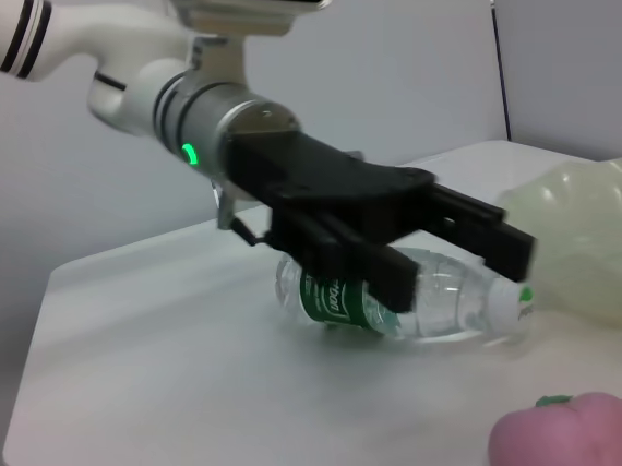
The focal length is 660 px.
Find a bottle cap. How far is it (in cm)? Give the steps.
Pixel: (509, 303)
Opposite edges: (487, 307), (533, 307)
Size in the image = 533 - 487 = 46 px
Actual size ≈ 2.6 cm
Distance from the camera = focal length * actual size / size in the image = 660 * 2.6 / 46 = 37.3 cm
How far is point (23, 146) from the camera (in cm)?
78.9
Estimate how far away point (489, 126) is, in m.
0.901
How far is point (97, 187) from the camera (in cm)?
81.9
